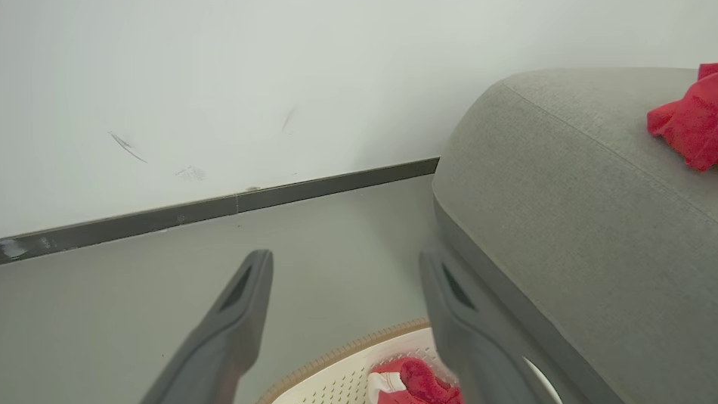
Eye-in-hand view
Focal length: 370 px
I want to know how far the seat at pixel [626, 248] is from the camera. (in cm) Tell me briefly.

38.5 cm or so.

Tell me the distance between the seat at pixel [626, 248] and the point at [60, 111]. (in cm) Tell me briefly.

About 68.6 cm apart.

Which one is more distant from the lens: the point at [326, 143] or the point at [34, 330]? Tell me briefly.

The point at [326, 143] is deeper.

what depth is the point at [60, 111] at
(in cm) Tell me briefly.

Approximately 45.5 cm.

what depth is the point at [645, 135] at
(in cm) Tell me briefly.

Depth: 40.2 cm.

